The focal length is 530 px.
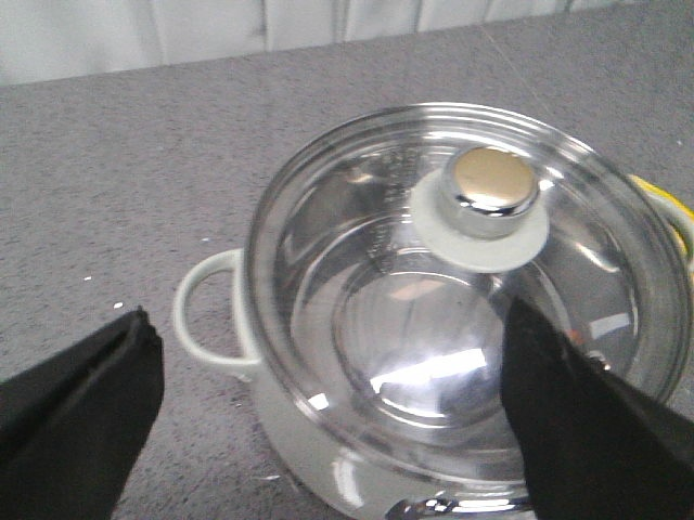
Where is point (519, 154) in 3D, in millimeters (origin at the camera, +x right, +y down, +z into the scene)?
(114, -54, 354)

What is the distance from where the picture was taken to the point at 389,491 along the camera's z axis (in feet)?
0.805

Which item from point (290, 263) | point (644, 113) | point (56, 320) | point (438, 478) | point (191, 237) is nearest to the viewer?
point (438, 478)

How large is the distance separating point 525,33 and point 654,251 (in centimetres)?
46.6

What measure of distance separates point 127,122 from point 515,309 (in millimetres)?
524

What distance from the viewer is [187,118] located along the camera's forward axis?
554 millimetres

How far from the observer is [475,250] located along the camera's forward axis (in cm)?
25.5

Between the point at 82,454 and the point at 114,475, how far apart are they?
0.011m

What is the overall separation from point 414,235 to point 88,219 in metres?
0.324

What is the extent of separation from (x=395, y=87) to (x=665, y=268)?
0.380 meters

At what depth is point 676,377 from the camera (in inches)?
9.88

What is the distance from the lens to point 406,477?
22.6cm

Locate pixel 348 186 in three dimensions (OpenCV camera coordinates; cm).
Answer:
(0.0, -3.3, 36.1)

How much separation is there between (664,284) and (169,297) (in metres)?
0.340

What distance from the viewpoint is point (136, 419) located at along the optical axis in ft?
0.296

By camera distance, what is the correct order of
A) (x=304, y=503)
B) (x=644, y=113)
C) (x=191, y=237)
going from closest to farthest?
(x=304, y=503) → (x=191, y=237) → (x=644, y=113)

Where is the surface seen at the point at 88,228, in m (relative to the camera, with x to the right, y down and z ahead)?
(-0.224, -0.007, 0.462)

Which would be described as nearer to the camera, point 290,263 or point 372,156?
point 290,263

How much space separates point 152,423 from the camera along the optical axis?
0.097m

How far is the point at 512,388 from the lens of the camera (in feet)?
0.344

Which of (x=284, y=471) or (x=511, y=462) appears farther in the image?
(x=284, y=471)

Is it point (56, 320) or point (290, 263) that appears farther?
point (56, 320)

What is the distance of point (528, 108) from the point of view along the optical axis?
582 millimetres
